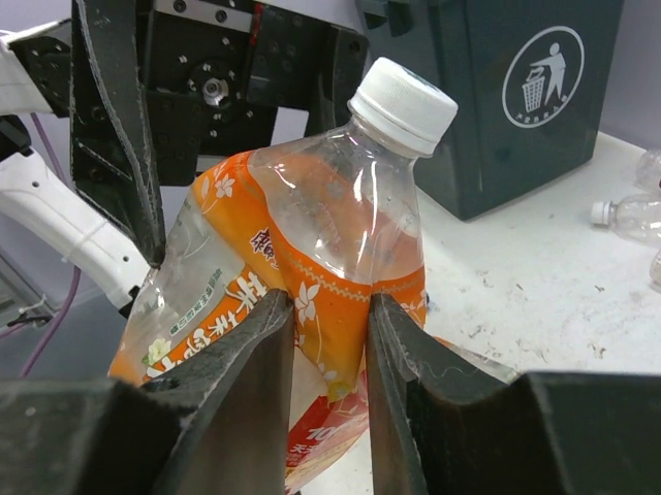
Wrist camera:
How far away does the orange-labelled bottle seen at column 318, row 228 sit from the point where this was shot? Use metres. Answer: 0.141m
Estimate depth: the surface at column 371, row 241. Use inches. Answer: 5.5in
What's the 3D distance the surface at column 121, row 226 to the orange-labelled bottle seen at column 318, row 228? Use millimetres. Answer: 103mm
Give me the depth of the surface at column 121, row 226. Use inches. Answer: 7.7in
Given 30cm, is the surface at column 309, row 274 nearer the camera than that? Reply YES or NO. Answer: YES
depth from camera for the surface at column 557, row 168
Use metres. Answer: 0.695m
